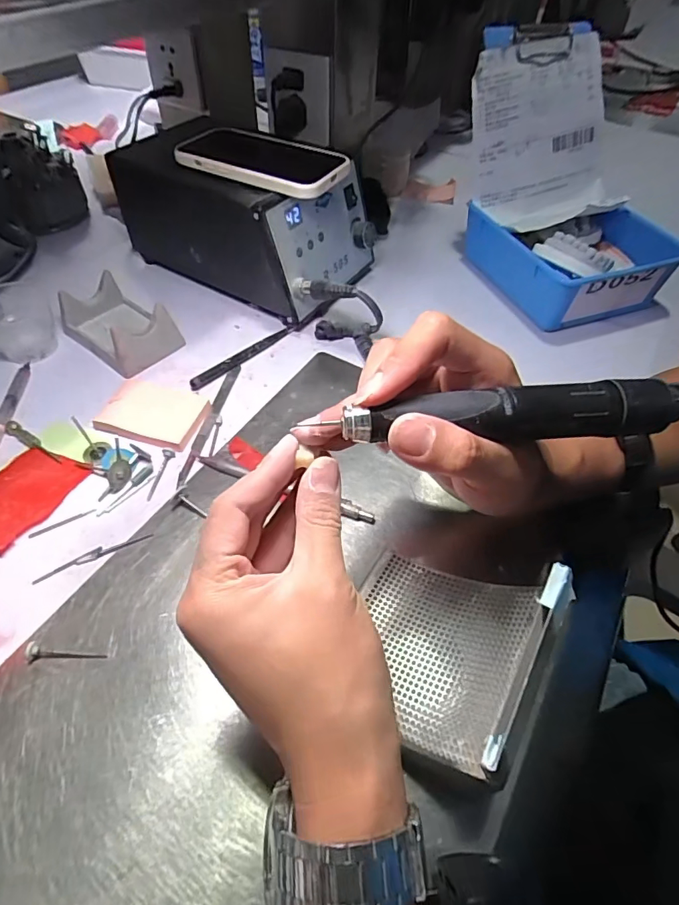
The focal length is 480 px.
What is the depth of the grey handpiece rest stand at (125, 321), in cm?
43.4
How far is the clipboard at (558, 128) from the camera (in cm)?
48.7
